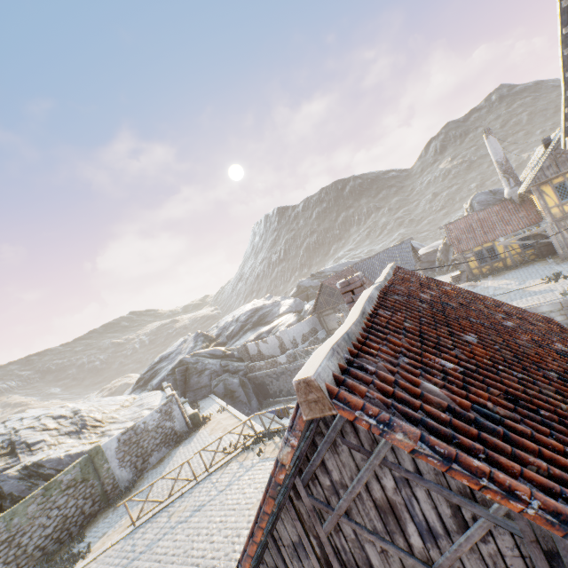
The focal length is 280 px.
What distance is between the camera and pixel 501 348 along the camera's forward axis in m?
4.18

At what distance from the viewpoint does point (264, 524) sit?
8.79ft

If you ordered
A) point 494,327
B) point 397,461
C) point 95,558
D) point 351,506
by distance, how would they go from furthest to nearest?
1. point 95,558
2. point 494,327
3. point 351,506
4. point 397,461

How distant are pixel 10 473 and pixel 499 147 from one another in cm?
4232

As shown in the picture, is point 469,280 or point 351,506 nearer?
point 351,506

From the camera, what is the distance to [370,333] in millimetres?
3447

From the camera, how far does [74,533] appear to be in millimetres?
14289

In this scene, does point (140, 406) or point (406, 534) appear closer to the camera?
point (406, 534)

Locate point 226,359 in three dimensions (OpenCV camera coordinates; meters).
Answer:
(-6.62, 8.78, 32.84)

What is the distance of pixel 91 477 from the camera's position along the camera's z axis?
51.5 feet

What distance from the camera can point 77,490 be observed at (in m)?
15.0

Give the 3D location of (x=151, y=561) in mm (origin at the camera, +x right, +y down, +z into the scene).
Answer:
(-4719, 9865, 10102)

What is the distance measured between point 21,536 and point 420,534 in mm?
18954

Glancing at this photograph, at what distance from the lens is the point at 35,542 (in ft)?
43.1

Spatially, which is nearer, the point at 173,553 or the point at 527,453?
the point at 527,453

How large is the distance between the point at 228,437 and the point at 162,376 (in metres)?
19.9

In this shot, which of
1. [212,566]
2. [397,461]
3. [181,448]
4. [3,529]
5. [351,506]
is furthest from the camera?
[181,448]

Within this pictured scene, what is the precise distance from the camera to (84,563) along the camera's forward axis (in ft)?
38.2

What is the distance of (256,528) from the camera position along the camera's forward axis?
2748 mm

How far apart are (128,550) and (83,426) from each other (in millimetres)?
14785

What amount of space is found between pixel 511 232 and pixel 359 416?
97.7 feet

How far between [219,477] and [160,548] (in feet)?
11.0

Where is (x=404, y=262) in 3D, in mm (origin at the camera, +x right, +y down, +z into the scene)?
(12657, -2289, 29891)
